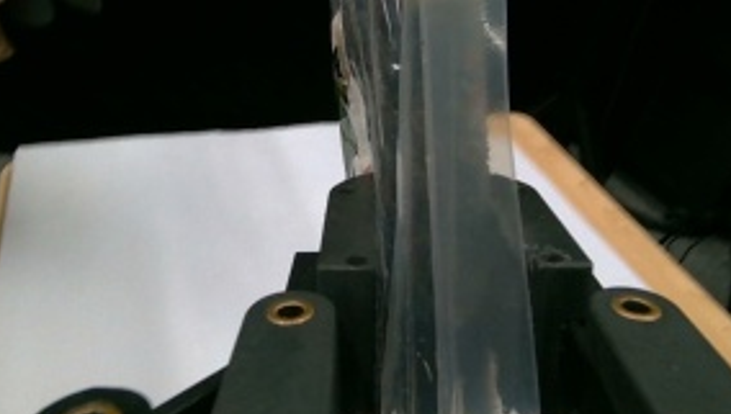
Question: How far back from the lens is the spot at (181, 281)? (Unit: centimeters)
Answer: Somewhere near 42.7 cm.

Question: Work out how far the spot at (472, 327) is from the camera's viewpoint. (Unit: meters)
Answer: It's roughly 0.068 m from the lens.

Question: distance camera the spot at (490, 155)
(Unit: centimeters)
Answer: 6.8 cm.

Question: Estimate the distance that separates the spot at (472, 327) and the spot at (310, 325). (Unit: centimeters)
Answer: Close to 2.0 cm.

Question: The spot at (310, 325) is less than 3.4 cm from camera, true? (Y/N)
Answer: N

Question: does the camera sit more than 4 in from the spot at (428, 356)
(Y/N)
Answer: N

